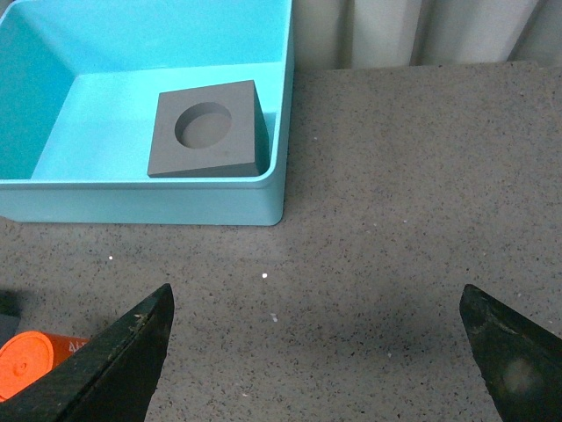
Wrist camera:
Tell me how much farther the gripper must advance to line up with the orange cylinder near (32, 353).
7.9 cm.

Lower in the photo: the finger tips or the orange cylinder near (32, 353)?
In the photo, the orange cylinder near (32, 353) appears lower than the finger tips.

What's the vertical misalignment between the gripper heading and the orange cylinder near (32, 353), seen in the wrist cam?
Approximately 12.8 cm down.

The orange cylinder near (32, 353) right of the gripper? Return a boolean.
false

